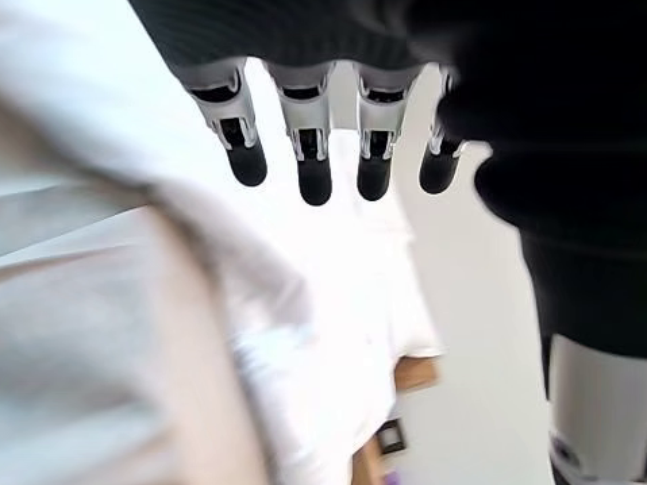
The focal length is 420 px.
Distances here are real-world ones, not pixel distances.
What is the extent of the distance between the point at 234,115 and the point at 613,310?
0.114 m

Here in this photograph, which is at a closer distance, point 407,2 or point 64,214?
point 407,2

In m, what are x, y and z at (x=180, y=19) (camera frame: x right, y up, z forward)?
(-0.025, 0.039, 0.083)

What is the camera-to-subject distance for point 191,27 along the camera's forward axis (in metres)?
0.085

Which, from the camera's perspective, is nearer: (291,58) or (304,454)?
(291,58)

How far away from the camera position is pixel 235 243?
1.383 ft

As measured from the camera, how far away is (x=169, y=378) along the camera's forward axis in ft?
1.134

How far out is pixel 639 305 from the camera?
6.5 cm

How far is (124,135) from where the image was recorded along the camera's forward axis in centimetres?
39.5

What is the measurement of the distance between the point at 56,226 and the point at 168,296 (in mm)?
106

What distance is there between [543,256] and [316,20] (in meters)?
0.056

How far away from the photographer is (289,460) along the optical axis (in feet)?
1.397

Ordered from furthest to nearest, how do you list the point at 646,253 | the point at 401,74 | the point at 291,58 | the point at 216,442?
the point at 216,442 → the point at 401,74 → the point at 291,58 → the point at 646,253

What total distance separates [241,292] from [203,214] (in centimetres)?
8.5

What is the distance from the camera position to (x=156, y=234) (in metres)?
0.392

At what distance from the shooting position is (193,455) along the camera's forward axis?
1.106 feet

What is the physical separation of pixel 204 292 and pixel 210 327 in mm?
34

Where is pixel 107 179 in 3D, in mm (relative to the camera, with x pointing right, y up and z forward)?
(-187, 54, 403)

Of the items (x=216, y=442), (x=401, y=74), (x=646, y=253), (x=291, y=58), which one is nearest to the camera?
(x=646, y=253)

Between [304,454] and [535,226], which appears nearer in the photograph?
[535,226]

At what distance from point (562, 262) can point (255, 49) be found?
0.069m

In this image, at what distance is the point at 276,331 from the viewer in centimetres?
44.0

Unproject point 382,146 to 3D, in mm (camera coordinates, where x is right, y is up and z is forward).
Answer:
(25, 40, 180)
